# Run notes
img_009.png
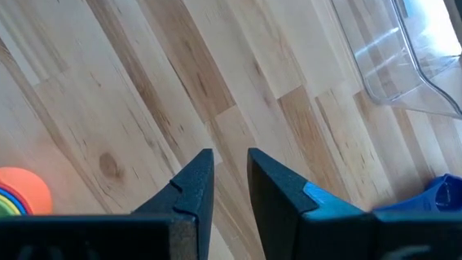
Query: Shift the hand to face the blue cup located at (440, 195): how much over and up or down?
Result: right by 29.7 cm, then down by 16.7 cm
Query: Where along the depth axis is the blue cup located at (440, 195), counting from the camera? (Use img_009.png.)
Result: 34.7 cm
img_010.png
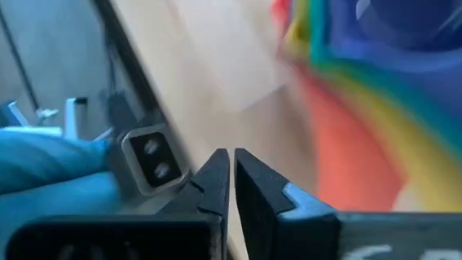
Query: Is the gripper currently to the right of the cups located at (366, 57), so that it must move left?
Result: nope
